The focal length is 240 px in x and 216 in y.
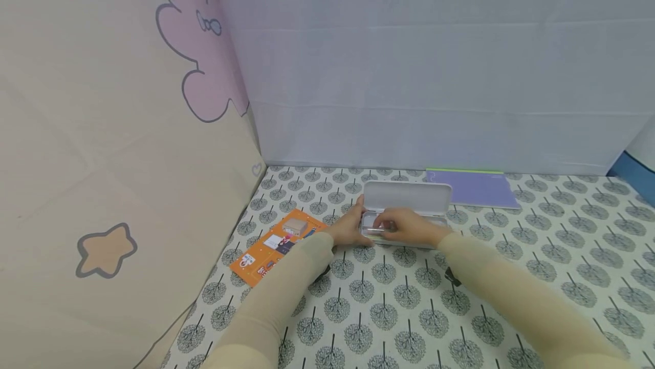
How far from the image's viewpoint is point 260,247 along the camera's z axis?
577 mm

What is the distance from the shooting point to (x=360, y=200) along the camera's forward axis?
0.587 metres

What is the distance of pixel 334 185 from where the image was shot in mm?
725

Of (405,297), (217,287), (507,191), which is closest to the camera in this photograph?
(405,297)

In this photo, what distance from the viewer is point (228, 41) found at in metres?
0.600

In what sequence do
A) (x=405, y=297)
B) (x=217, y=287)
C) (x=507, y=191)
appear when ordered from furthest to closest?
(x=507, y=191) > (x=217, y=287) > (x=405, y=297)

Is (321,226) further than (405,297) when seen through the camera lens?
Yes

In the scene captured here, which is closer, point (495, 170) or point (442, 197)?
point (442, 197)

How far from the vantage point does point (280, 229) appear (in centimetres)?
61.2

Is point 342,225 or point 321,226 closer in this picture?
point 342,225

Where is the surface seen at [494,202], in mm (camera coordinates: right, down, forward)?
(422, 51, 623)

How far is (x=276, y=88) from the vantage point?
65.3 cm

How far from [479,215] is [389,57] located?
0.465m

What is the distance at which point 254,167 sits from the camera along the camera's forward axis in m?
0.751

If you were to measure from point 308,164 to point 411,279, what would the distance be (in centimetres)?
47.6

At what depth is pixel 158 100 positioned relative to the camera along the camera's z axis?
42.4 centimetres

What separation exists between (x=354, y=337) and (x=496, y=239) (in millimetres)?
386

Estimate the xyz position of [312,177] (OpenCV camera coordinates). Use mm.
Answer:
(-50, -24, 763)

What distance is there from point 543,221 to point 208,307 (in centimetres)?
77.0

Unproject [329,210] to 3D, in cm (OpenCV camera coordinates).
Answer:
(0.0, 7.7, 65.9)

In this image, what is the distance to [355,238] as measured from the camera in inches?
20.87

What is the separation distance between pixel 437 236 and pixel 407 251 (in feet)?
0.412

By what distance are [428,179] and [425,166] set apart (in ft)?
0.153
